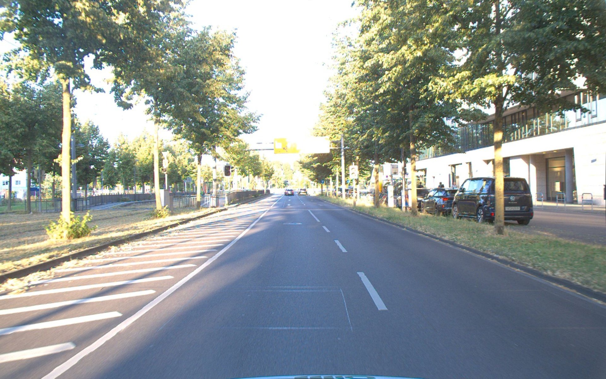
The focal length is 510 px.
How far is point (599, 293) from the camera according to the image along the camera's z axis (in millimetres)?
7070

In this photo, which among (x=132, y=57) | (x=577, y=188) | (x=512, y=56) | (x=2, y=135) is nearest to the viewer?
(x=512, y=56)

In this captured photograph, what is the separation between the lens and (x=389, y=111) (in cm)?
2687

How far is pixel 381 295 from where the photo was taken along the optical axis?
7.21 m

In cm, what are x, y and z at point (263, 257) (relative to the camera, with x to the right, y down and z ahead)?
(-96, 146, 1105)

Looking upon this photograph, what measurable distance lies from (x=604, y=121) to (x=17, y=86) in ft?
100

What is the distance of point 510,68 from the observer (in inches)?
511

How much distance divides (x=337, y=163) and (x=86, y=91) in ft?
173

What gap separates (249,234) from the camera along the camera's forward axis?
55.5 ft

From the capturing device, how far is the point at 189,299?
23.0 ft

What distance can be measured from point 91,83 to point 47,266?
5.71 m

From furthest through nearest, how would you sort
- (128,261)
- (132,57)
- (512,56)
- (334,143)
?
(334,143)
(132,57)
(512,56)
(128,261)

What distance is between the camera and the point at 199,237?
15.8 metres

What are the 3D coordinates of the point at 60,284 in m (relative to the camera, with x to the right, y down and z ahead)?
(-4.01, 1.51, 8.25)

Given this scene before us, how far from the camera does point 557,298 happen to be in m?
6.98

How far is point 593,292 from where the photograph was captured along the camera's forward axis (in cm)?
720

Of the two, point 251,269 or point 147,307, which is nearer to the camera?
point 147,307

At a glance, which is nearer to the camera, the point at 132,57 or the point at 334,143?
the point at 132,57

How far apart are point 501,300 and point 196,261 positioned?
617 cm

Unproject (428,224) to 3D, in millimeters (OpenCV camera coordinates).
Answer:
(4295, 1277, 18118)

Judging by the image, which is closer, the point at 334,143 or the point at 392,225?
the point at 392,225

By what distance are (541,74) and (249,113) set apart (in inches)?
897

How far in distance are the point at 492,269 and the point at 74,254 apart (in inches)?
337
